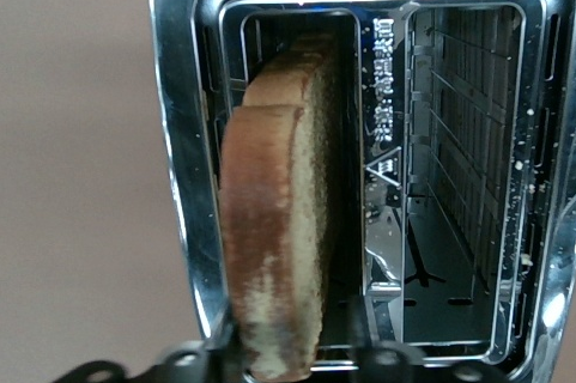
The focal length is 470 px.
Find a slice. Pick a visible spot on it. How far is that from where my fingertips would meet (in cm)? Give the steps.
Where the fingertips would meet: pixel (298, 320), depth: about 16.4 cm
Slice: pixel (280, 224), depth: about 12.1 cm
Forward = object depth - fingertip depth = 12.1 - 16.4 = -4.3 cm
Right of the fingertips: about -0.2 cm
Down from the fingertips: about -4.2 cm
Distance = sqrt(forward^2 + right^2 + down^2) = sqrt((-4.3)^2 + (-0.2)^2 + (-4.2)^2) = 6.0 cm
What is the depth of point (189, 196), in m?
0.165
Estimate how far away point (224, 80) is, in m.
0.152
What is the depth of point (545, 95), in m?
0.153
